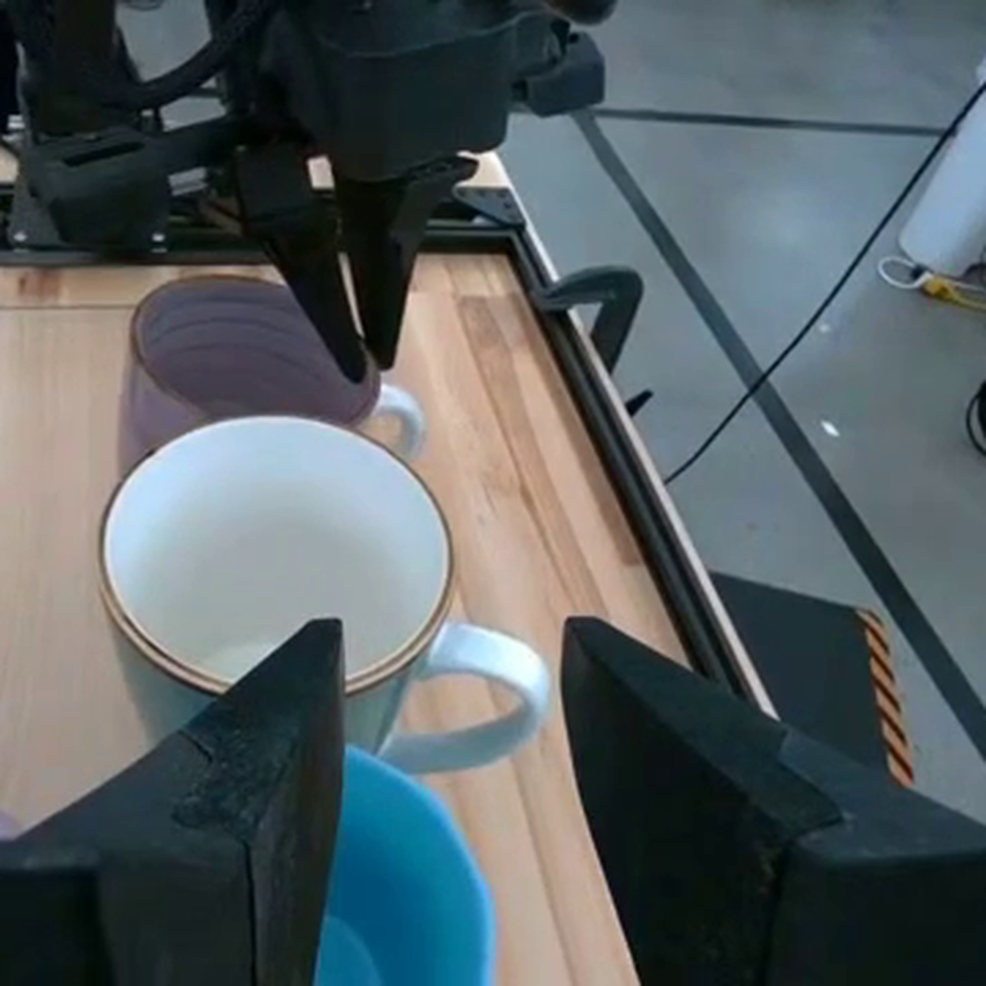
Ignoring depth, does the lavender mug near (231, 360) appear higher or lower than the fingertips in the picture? higher
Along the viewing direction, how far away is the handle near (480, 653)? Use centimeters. 24.2
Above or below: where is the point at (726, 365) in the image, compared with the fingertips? above
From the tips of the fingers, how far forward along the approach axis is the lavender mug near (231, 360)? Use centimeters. 23.5
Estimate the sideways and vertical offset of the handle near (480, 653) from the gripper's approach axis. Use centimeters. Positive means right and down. [1.6, 6.9]
